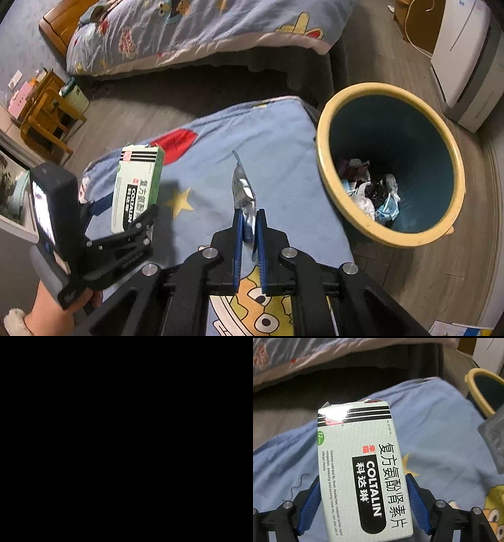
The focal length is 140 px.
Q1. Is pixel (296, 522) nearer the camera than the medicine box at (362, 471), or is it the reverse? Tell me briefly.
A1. It looks like pixel (296, 522) is nearer.

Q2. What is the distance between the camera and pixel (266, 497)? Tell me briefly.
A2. Close to 0.142 metres.

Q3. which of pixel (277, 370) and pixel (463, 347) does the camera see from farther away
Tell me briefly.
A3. That's pixel (463, 347).

